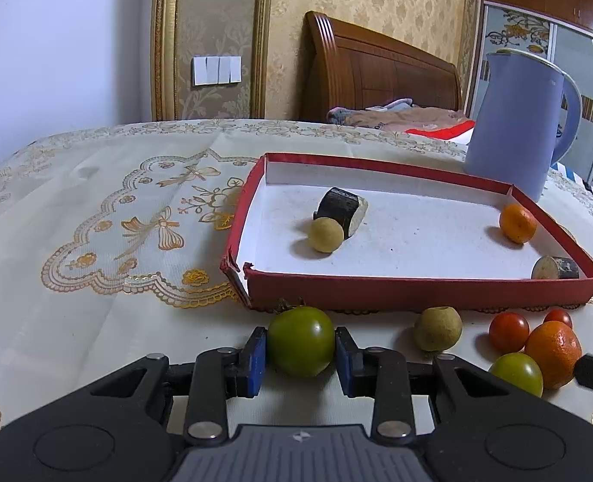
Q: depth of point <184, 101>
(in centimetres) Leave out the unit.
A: 85.9
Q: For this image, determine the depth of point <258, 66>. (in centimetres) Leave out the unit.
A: 98.0
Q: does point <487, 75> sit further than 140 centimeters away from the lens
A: Yes
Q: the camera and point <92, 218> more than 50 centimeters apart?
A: No
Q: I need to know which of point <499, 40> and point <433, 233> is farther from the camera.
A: point <499, 40>
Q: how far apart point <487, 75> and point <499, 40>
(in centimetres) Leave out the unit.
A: 48.4
